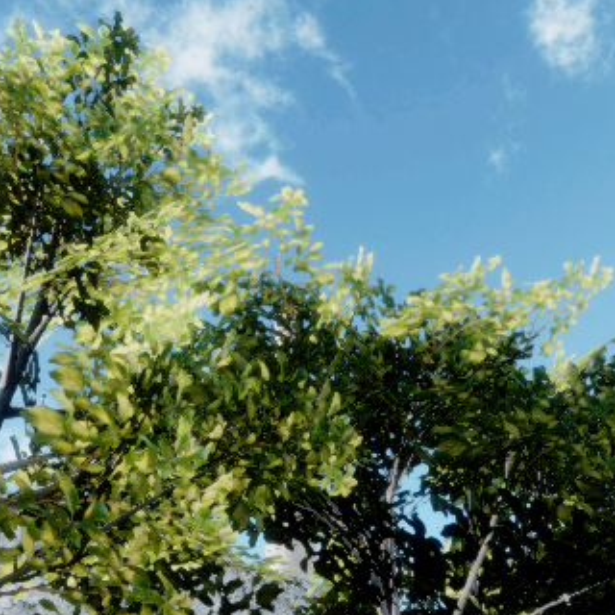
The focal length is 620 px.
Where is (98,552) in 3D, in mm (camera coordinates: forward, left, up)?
(3494, 1086, -1324)

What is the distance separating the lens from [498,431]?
584cm

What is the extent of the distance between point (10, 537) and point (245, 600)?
12.7 ft

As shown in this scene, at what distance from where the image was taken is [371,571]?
5960mm

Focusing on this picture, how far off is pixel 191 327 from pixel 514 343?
3.17m

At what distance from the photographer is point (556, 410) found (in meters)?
8.65

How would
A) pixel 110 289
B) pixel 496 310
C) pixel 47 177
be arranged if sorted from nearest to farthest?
1. pixel 47 177
2. pixel 496 310
3. pixel 110 289

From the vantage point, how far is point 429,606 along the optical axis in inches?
352

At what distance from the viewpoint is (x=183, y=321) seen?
701 centimetres

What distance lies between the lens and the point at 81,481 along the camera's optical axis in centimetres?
493

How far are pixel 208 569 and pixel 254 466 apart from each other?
146 inches

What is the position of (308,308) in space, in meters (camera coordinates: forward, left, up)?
(7.57, -0.07, -0.03)

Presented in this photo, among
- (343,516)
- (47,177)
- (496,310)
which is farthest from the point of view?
(343,516)

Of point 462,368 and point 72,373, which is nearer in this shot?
point 72,373

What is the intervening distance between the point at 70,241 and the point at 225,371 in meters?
1.99

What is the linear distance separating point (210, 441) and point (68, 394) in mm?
1130

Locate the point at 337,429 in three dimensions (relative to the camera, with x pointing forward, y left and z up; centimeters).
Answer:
(558, -31, -112)

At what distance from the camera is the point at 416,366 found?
5.91 m

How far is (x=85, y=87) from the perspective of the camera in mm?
7145

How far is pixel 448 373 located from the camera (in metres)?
7.06

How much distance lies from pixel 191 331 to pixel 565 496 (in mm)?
3956

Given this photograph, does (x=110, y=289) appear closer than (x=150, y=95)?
Yes

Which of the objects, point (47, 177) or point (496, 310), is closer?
point (47, 177)
